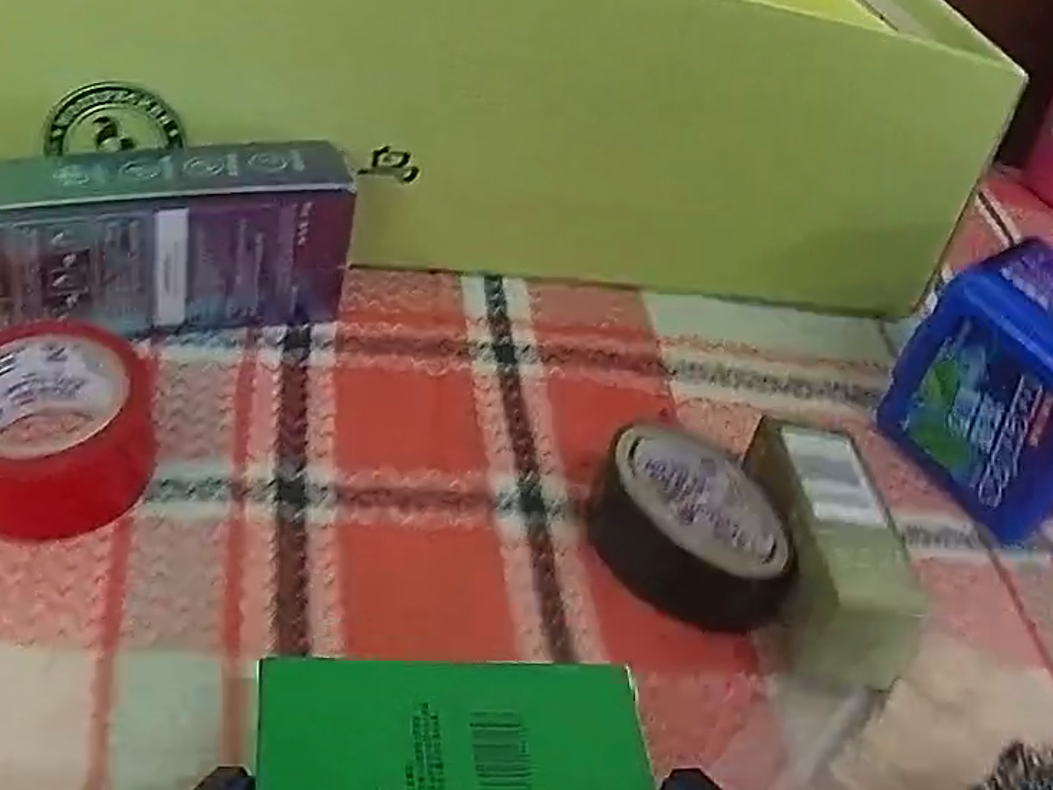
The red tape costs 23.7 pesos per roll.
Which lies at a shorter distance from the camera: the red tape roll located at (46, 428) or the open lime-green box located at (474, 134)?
red tape roll
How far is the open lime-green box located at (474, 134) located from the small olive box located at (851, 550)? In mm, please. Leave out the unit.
132
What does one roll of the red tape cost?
23.7 pesos
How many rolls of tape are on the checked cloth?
Two
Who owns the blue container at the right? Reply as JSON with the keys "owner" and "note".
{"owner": null, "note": "The photo can't show who owns it."}
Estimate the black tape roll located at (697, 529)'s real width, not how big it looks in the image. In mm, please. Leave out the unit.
46
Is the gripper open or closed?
Open, tips wide apart
